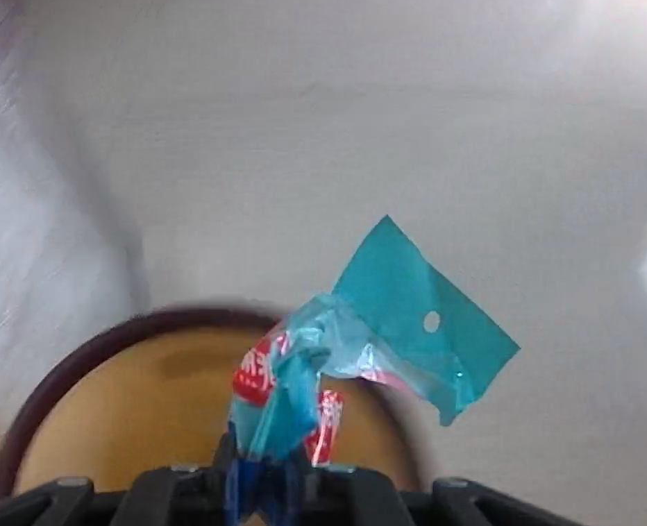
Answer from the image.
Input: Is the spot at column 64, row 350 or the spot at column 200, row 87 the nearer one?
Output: the spot at column 64, row 350
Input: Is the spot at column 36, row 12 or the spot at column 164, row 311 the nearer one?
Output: the spot at column 164, row 311
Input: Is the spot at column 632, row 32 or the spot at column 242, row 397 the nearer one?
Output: the spot at column 242, row 397
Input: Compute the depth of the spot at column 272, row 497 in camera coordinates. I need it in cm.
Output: approximately 10.6 cm
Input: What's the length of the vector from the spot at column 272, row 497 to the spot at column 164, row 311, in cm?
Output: approximately 21.7 cm
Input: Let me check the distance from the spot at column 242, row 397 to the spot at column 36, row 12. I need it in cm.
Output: approximately 162.2 cm
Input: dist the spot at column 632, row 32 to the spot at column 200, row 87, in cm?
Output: approximately 107.5 cm
